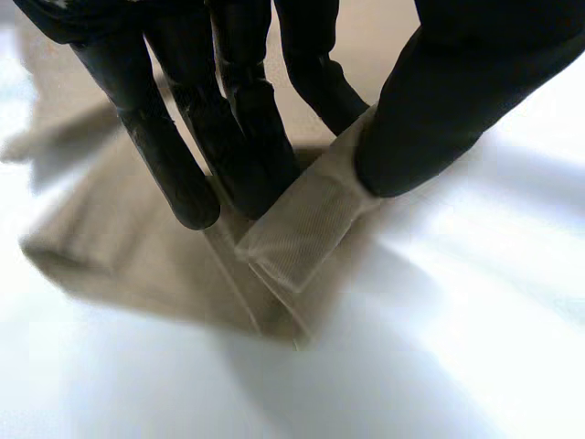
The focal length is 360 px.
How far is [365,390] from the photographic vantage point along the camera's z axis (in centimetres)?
18.7

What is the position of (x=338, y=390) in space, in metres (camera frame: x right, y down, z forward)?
(0.024, 0.088, 0.189)

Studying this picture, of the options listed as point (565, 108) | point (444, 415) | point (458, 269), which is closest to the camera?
point (444, 415)

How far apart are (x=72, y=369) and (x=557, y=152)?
33.1 centimetres

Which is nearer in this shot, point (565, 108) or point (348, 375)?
point (348, 375)

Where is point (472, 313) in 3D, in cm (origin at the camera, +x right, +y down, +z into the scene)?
(10.0, 5.1, 20.0)

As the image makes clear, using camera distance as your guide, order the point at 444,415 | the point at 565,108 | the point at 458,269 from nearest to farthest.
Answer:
the point at 444,415 < the point at 458,269 < the point at 565,108

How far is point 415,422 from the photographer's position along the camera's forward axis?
0.179 metres

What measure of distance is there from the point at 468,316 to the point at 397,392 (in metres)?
0.058

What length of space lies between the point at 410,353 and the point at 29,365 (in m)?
0.217

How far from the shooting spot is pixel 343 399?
0.186m

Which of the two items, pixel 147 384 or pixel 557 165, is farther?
pixel 557 165

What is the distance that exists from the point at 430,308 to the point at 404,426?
2.47 inches

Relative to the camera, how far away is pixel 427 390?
7.30 inches

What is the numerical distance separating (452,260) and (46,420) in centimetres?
24.4

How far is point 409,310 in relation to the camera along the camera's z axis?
20.3cm

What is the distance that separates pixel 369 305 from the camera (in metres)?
0.206

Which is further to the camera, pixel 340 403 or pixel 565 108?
pixel 565 108

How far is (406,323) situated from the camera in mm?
200

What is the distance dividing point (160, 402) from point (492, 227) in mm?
218

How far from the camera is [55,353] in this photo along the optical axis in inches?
8.22

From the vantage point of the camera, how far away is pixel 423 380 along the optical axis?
0.615ft

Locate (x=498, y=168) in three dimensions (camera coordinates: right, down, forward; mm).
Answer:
(137, -36, 237)
